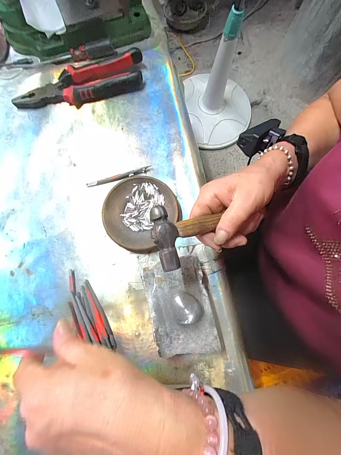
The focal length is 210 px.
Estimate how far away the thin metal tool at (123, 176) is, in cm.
34.0
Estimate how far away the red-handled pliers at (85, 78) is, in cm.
35.6
